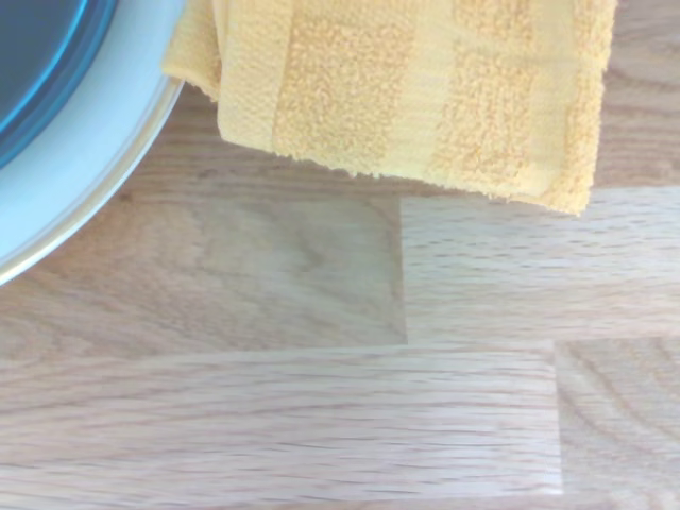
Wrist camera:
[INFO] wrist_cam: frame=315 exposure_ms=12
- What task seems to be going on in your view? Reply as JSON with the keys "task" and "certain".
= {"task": "possibly handling or folding a cloth on a table", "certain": false}
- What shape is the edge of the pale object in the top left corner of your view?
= Its edge is curved, like part of a circle.
- If I'm looking through this camera, how far away is the spot near (80, 175) (inches)? A rough figure will do. Digits only.
= 7
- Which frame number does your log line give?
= The log line gives frame 315.
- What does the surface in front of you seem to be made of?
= It seems to be made of wood, or something with a wood-grain finish.
